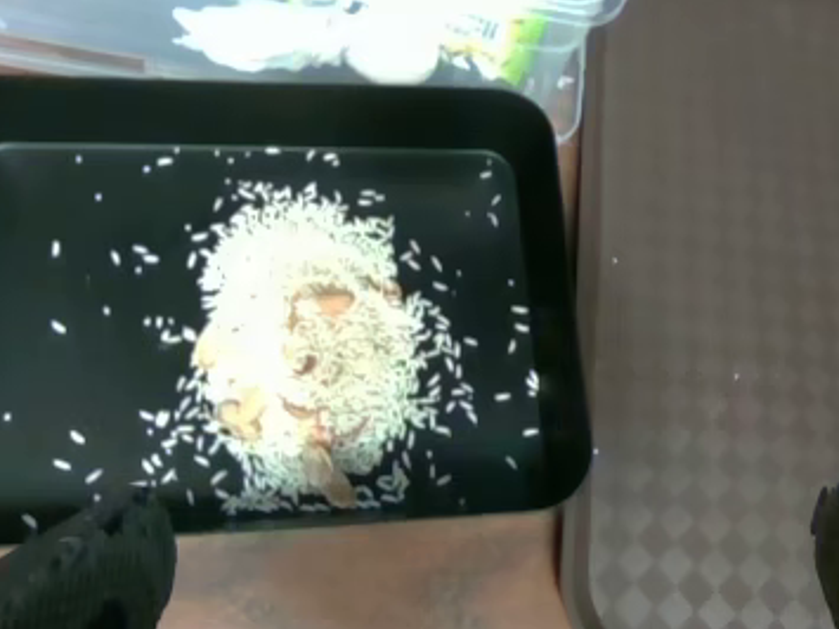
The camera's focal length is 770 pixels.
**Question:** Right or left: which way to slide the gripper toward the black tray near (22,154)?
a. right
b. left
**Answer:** b

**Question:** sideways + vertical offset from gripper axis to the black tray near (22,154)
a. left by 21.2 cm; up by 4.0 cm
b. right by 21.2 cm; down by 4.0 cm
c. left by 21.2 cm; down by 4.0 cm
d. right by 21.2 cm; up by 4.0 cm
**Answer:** c

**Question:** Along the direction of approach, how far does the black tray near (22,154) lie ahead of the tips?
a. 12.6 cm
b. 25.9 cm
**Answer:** b

